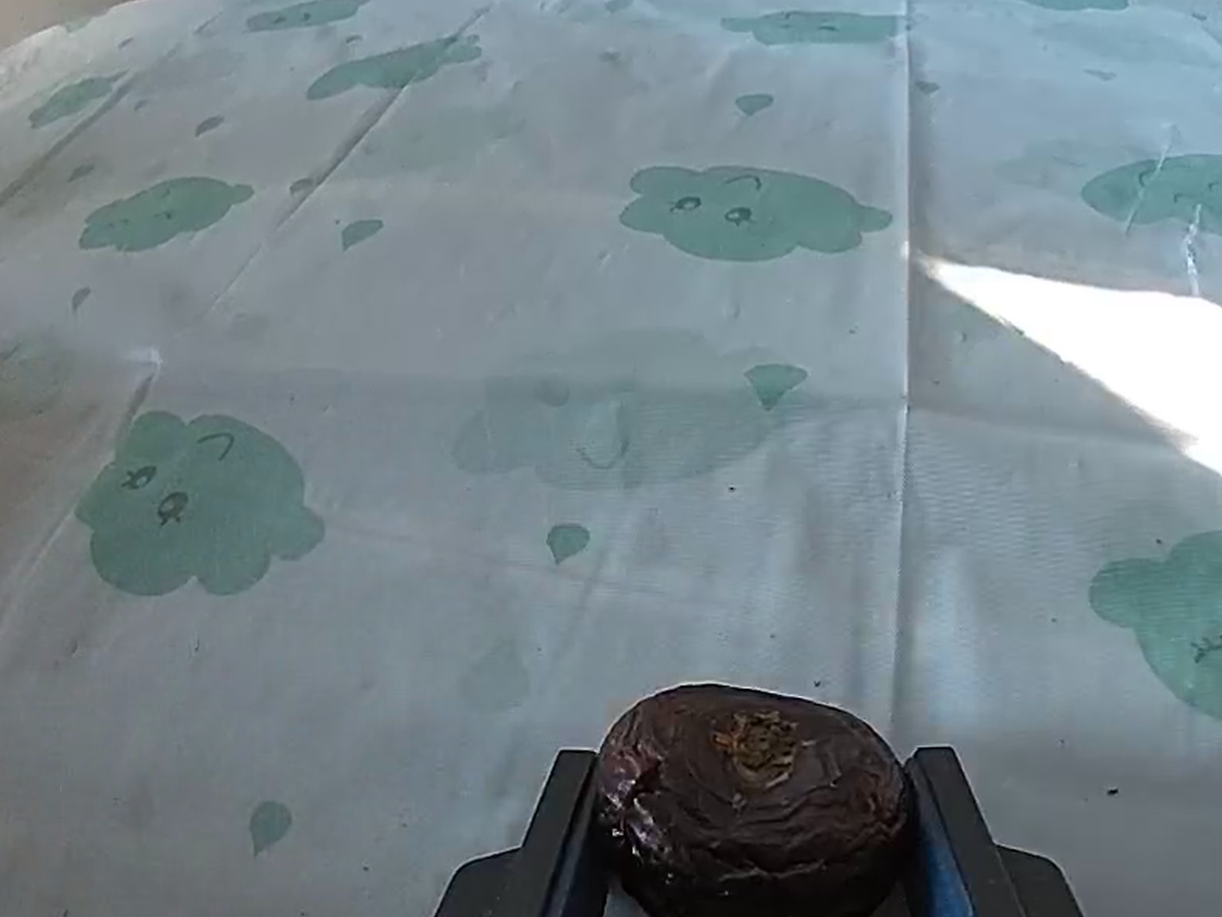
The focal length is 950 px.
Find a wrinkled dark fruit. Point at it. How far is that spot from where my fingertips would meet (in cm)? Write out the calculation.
Where the fingertips would meet: at (754, 800), depth ≈ 12.9 cm
Wrinkled dark fruit: at (750, 815), depth ≈ 10.1 cm
Ahead = object depth − fingertip depth = 10.1 − 12.9 = -2.8 cm
Right of the fingertips ≈ -0.1 cm
Down from the fingertips ≈ -0.6 cm
Total distance = √(ahead² + right² + down²) = √((-2.8)² + (-0.1)² + (-0.6)²) = 2.9 cm
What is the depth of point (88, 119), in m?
0.311
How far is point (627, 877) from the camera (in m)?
0.106
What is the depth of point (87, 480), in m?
0.172
